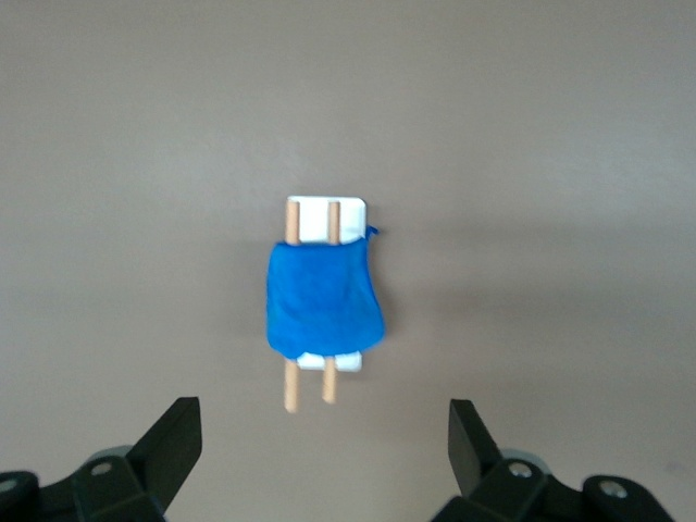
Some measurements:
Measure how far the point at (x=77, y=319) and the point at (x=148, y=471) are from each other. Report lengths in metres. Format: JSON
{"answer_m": 0.622}

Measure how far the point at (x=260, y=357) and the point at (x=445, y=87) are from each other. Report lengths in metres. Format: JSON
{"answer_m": 0.449}

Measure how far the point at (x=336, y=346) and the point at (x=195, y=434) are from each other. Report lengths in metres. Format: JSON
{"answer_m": 0.337}

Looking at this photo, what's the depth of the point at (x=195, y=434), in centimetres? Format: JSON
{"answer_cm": 15.0}

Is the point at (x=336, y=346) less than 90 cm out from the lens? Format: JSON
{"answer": true}

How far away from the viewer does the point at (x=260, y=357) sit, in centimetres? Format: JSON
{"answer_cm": 61.5}

